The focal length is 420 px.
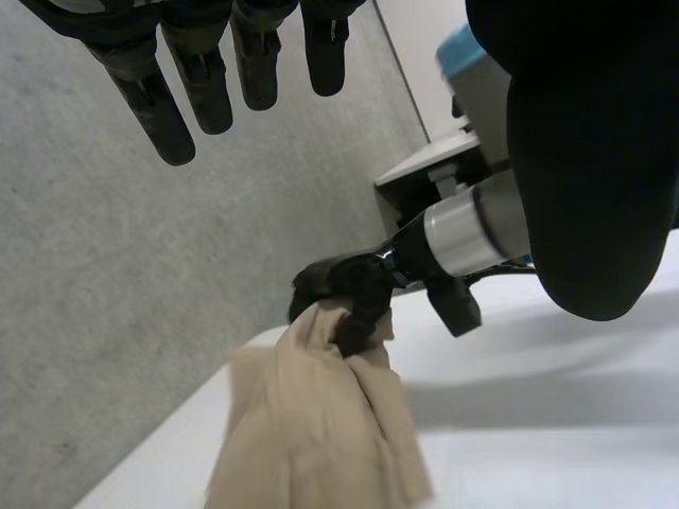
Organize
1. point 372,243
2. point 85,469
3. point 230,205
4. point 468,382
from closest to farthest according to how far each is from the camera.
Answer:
point 468,382
point 85,469
point 230,205
point 372,243

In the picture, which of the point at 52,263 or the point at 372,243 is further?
the point at 372,243

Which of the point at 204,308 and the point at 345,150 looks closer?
the point at 204,308

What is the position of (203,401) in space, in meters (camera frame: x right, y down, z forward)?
(-0.243, 0.254, 0.734)

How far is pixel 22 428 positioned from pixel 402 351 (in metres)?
0.528

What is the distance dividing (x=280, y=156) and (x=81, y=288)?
726 millimetres

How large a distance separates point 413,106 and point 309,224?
66.07 inches

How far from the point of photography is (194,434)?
2.053 ft

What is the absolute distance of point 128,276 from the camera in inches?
29.43

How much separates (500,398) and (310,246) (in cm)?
90.2

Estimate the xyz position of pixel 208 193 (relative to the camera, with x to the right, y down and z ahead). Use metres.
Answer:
(-0.307, -0.150, 0.966)

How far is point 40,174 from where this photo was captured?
2.189 ft

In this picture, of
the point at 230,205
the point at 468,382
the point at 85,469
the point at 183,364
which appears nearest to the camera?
the point at 468,382

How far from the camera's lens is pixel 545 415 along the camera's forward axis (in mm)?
365

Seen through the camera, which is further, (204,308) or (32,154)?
(204,308)

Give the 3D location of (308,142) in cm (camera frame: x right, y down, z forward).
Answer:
(-11.0, -39.2, 141.2)

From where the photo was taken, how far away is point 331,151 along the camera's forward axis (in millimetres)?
1537

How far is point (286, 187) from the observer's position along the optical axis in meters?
1.238

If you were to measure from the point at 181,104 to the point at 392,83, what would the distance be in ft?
5.648

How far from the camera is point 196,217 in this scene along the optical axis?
91.6 cm

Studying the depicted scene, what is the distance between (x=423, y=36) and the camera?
2308 mm

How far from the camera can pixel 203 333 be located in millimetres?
849

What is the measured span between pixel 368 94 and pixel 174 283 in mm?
1550
